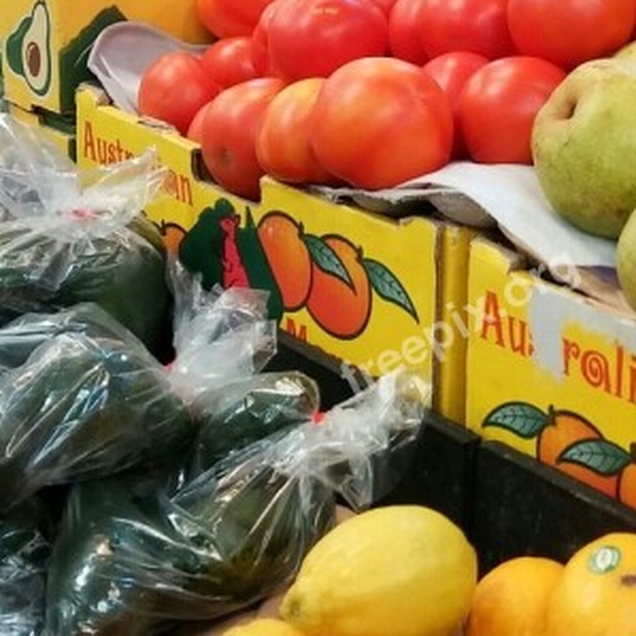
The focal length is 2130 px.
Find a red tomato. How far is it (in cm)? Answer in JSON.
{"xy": [381, 122], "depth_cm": 111.5}
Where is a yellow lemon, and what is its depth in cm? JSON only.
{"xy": [383, 586], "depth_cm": 89.4}
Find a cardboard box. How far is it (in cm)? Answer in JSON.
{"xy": [307, 258], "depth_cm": 119.3}
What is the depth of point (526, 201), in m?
1.08
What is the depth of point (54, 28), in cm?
150.2
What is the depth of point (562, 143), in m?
1.04
